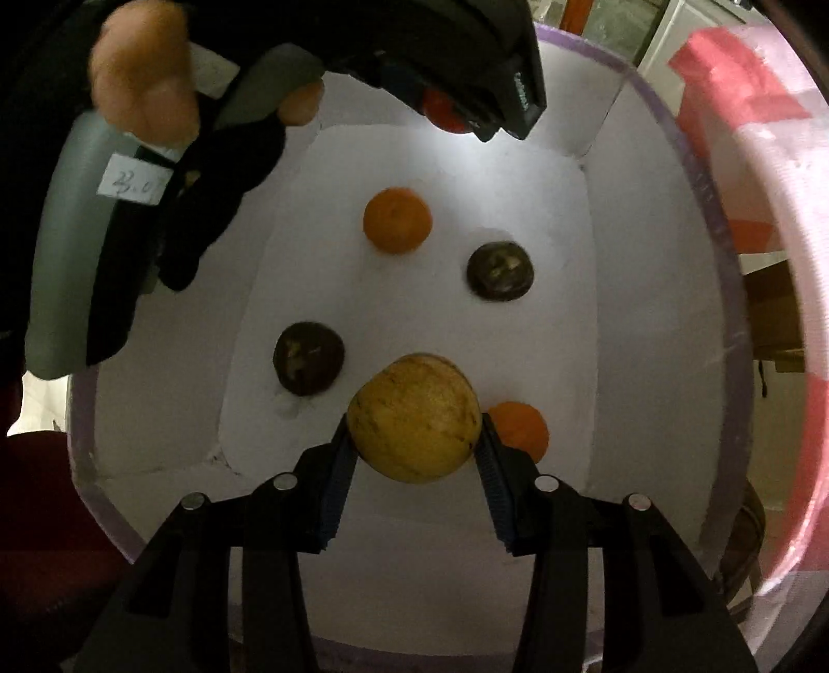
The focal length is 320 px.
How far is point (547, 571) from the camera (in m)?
0.048
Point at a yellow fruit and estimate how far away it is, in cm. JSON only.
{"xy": [415, 417], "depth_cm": 9.4}
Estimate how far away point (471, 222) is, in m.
0.213
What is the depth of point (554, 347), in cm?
19.6
